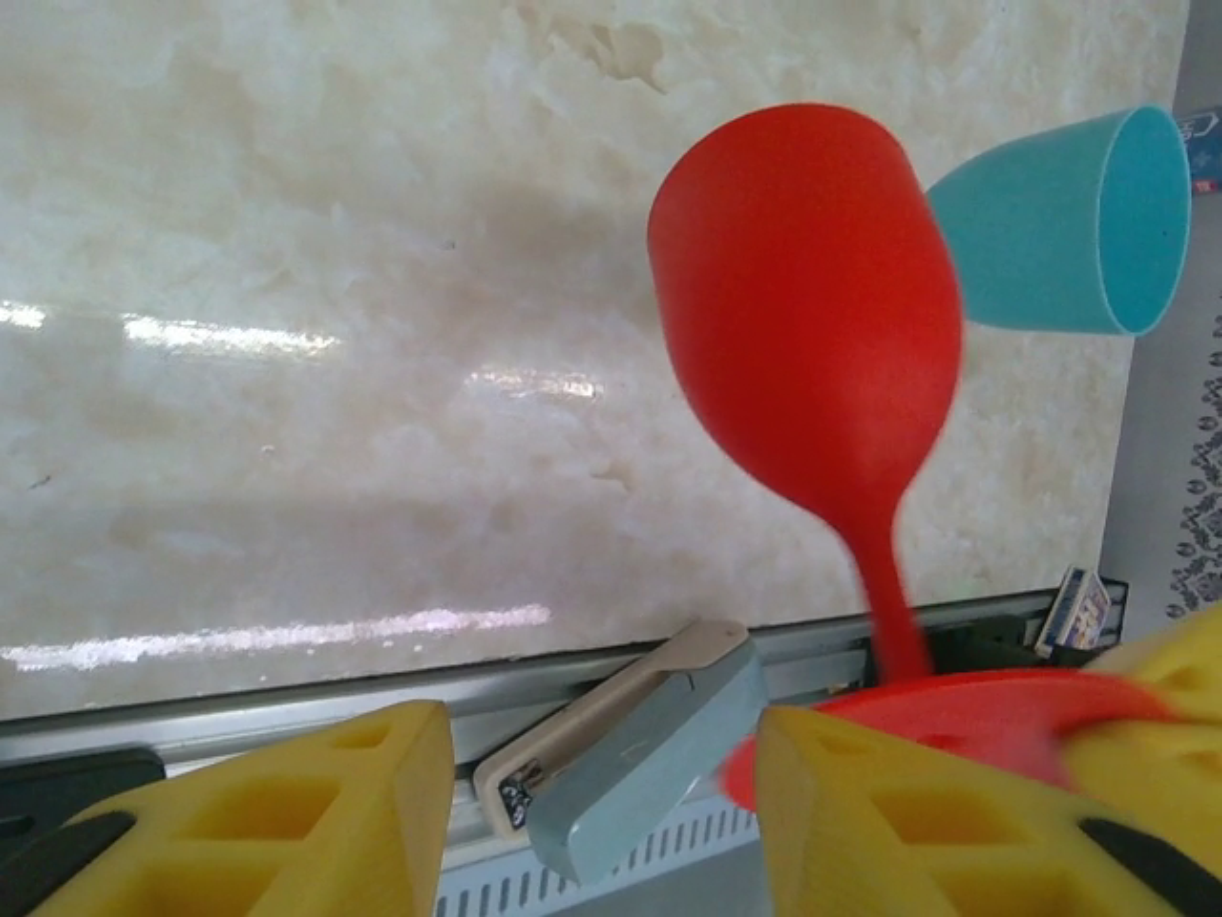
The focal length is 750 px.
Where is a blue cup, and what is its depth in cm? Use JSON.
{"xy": [1062, 220], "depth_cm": 26.7}
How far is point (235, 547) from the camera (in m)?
0.269
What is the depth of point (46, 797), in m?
0.240
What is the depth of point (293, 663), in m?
0.286
